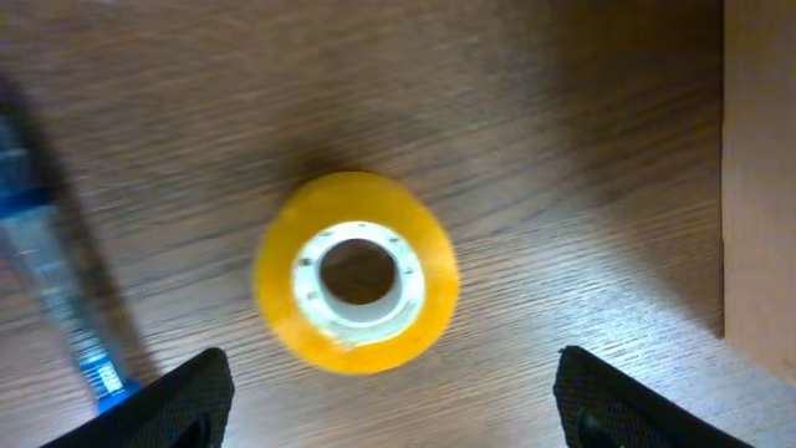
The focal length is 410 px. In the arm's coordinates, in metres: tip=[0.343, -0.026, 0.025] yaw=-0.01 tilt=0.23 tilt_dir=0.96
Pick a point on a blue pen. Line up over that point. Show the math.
Blue pen: at (56, 293)
Where the gripper would land: (386, 329)
Offset right in the image ≈ -0.087 m
Offset up in the image ≈ 0.012 m
Image right, in the arm's axes = (cos(yaw), sin(yaw)) = (cos(-0.01), sin(-0.01)) = (1.000, -0.010)
Image up, in the arm's axes = (-sin(yaw), cos(yaw)) = (0.010, 1.000)
Move = offset right × image right + offset up × image up = -0.087 × (1.000, -0.010) + 0.012 × (0.010, 1.000) = (-0.087, 0.013) m
Goal = tip + move = (0.343, -0.026) + (-0.087, 0.013) = (0.256, -0.013) m
Distance to move = √((-0.087)² + 0.013²) = 0.088 m
Already lined up (within 0.02 m)? 0.088 ≥ 0.02, so no
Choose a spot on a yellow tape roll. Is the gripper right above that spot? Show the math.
Yellow tape roll: at (357, 274)
Where the gripper would land: (386, 329)
Offset right in the image ≈ -0.007 m
Offset up in the image ≈ 0.009 m
Image right, in the arm's axes = (cos(yaw), sin(yaw)) = (cos(-0.01), sin(-0.01)) = (1.000, -0.010)
Image up, in the arm's axes = (-sin(yaw), cos(yaw)) = (0.010, 1.000)
Move = offset right × image right + offset up × image up = -0.007 × (1.000, -0.010) + 0.009 × (0.010, 1.000) = (-0.007, 0.009) m
Goal = tip + move = (0.343, -0.026) + (-0.007, 0.009) = (0.336, -0.017) m
Distance to move = √((-0.007)² + 0.009²) = 0.011 m
Lined up (within 0.02 m)? 0.011 < 0.02, so yes
